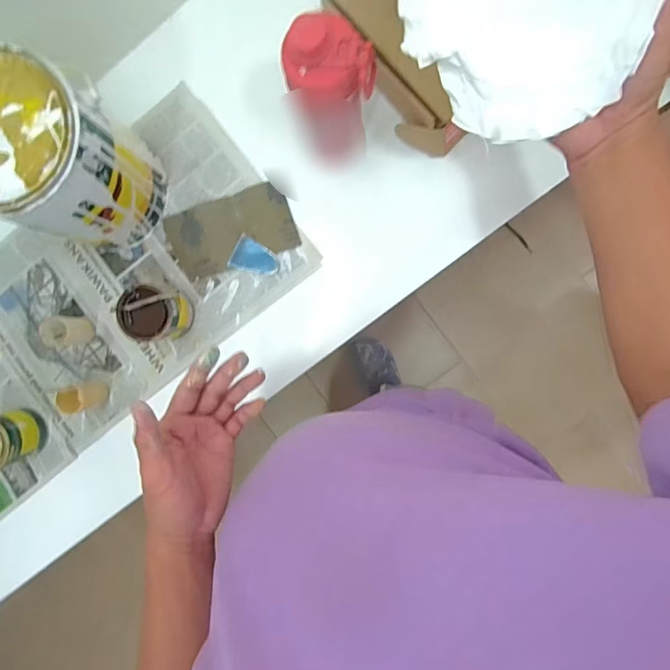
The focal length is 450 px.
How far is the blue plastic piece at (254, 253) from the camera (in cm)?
61.9
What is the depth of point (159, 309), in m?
0.569
